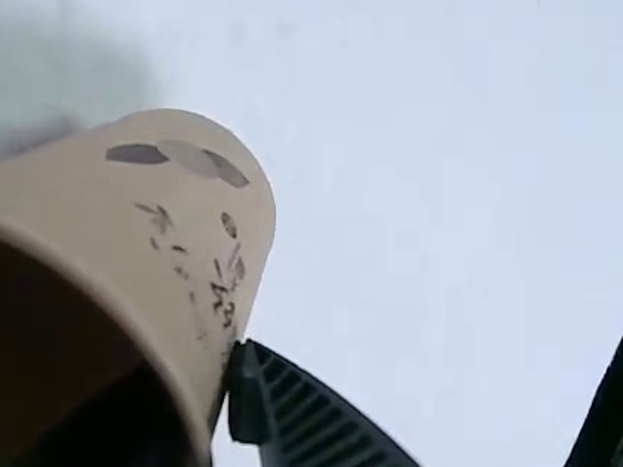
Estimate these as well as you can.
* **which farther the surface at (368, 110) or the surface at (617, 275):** the surface at (617, 275)
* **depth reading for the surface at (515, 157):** 0.291m
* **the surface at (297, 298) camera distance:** 0.227m
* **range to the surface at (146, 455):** 0.098m
